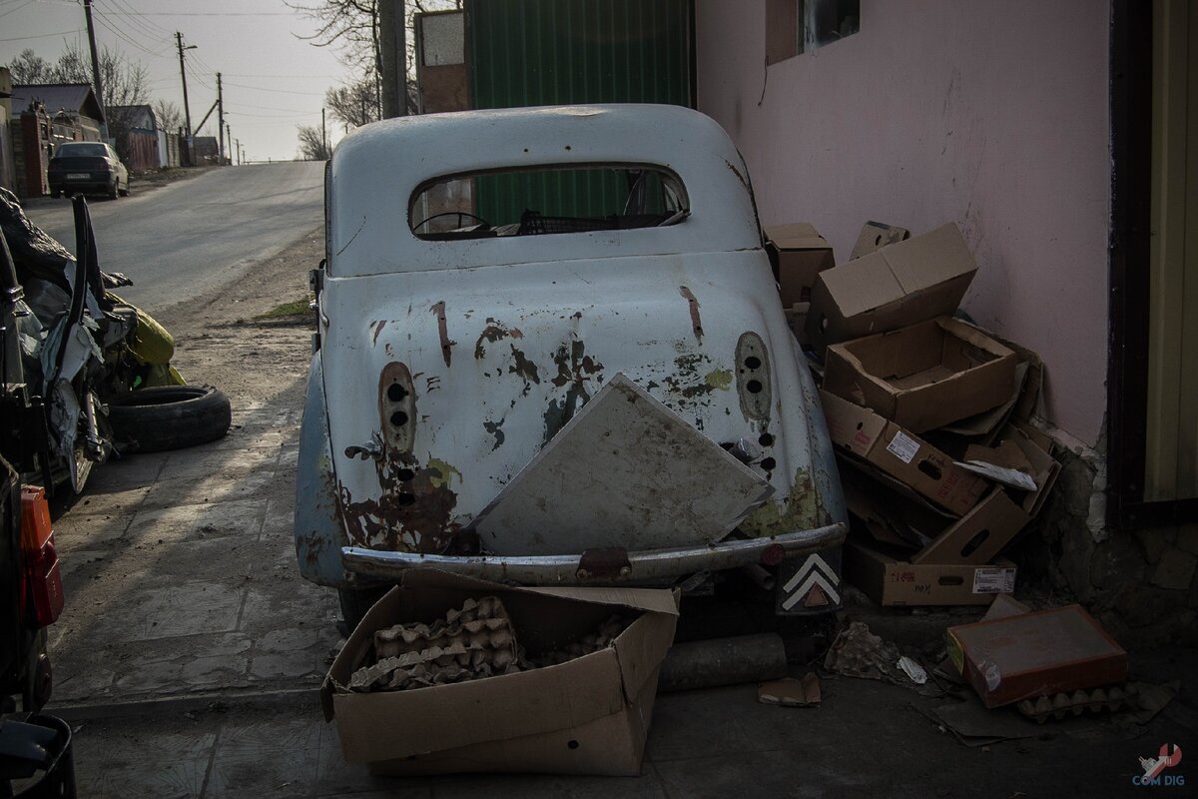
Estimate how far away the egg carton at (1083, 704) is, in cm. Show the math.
Endpoints: (1018, 712), (1136, 695)
Physical size ≈ 38.3 cm
Size in pixels = √((1136 - 1018)² + (712 - 695)²) = 119 px
Focal length ≈ 1070 px
Distance = focal length × physical size / size in pixels = 1070 × 38.3 / 119 = 344.4 cm
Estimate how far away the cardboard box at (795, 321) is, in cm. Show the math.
Endpoints: (805, 302), (802, 345)
Physical size ≈ 21.8 cm
Size in pixels = √((805 - 802)² + (345 - 302)²) = 43 px
Distance = focal length × physical size / size in pixels = 1070 × 21.8 / 43 = 542.5 cm
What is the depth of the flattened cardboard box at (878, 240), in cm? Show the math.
Endpoints: (849, 256), (910, 232)
Physical size ≈ 33.9 cm
Size in pixels = √((910 - 849)² + (256 - 232)²) = 66 px
Distance = focal length × physical size / size in pixels = 1070 × 33.9 / 66 = 549.6 cm
